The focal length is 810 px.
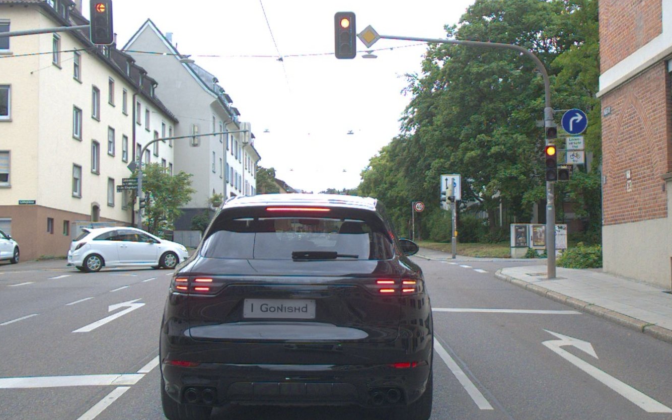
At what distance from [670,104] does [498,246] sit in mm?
27575

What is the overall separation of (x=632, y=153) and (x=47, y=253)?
94.0 ft

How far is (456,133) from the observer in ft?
143

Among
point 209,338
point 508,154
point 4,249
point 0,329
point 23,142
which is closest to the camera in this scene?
point 209,338

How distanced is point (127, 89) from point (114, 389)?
158 ft

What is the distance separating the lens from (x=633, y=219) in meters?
17.9

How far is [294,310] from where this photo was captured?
5288 mm

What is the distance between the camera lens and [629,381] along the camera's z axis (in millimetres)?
7715

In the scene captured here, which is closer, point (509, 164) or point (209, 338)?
point (209, 338)

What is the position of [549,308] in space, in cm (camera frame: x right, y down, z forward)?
(378, 166, 1427)

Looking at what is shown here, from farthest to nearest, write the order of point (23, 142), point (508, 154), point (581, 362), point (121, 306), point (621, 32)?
point (508, 154), point (23, 142), point (621, 32), point (121, 306), point (581, 362)

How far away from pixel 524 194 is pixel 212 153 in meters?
35.8

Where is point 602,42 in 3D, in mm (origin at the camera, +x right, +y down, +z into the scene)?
(6552, -3922, 19816)

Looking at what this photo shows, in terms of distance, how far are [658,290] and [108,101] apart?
130 feet

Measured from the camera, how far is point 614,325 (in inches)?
471

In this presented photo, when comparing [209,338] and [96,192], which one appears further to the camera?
[96,192]

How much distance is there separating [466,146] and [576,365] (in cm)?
3380

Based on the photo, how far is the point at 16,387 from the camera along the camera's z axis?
7.47 m

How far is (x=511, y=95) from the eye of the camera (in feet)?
157

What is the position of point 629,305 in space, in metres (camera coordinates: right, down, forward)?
(4.94, 1.53, 13.51)

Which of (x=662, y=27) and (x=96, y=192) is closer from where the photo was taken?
(x=662, y=27)

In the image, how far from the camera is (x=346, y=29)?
63.0 feet

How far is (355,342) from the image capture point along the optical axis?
534 centimetres
